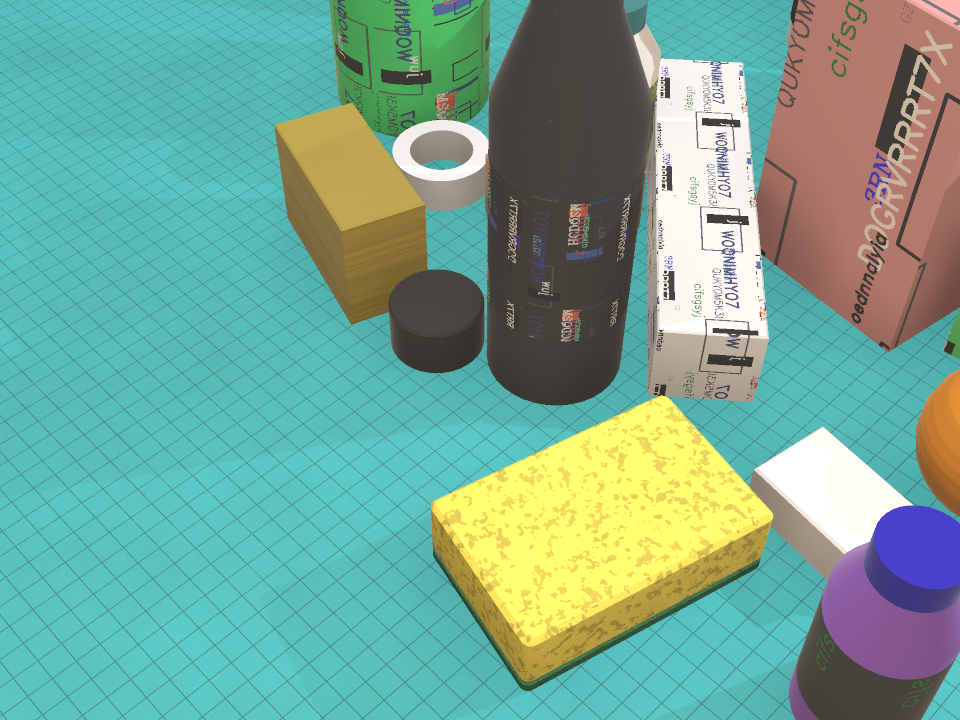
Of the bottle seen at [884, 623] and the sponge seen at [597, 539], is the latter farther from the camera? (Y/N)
Y
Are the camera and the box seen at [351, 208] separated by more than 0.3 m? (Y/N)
Y
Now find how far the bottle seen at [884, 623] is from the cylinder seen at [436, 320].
0.234 m or so.
